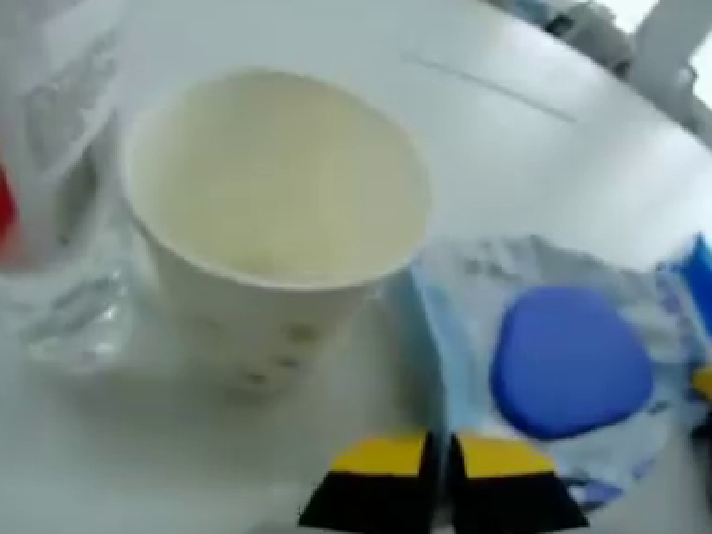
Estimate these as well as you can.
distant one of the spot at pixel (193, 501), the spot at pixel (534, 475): The spot at pixel (193, 501)
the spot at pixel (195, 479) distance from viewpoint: 0.104 m
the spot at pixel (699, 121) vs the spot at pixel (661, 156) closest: The spot at pixel (661, 156)
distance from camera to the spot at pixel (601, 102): 0.574 m
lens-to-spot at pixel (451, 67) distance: 0.367 m
